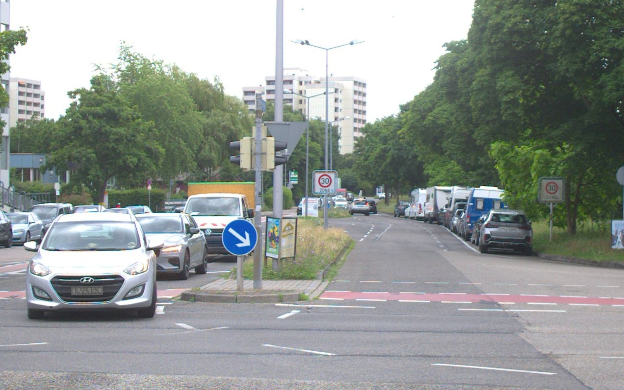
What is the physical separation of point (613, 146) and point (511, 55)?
4481 mm

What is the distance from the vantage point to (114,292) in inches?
763

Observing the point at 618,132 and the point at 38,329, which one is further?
the point at 618,132

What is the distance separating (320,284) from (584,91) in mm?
23232

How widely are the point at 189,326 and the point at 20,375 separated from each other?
19.2 feet

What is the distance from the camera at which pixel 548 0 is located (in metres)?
45.0

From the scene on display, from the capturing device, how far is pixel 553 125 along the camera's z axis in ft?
175

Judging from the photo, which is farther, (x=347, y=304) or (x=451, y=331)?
(x=347, y=304)

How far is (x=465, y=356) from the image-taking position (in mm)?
14134

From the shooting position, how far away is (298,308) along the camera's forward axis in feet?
69.4

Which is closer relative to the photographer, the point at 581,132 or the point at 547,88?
the point at 581,132

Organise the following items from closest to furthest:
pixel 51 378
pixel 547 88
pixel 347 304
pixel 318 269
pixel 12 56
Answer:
1. pixel 51 378
2. pixel 347 304
3. pixel 318 269
4. pixel 12 56
5. pixel 547 88

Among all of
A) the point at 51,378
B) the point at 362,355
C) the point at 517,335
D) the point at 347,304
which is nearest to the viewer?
the point at 51,378

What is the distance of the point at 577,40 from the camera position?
1696 inches

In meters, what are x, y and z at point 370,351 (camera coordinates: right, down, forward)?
(0.61, 1.62, 14.77)

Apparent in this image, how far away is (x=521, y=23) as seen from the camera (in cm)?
4462

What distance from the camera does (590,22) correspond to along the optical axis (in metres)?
42.8

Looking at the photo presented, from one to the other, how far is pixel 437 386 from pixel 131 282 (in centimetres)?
858

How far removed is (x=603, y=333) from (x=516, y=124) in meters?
29.8

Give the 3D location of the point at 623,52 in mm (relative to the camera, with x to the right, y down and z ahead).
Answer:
(9332, -4227, 42586)

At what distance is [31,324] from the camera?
18155 mm

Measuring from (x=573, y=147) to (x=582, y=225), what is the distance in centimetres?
563

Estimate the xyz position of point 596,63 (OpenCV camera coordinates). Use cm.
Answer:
(869, -400, 4352)
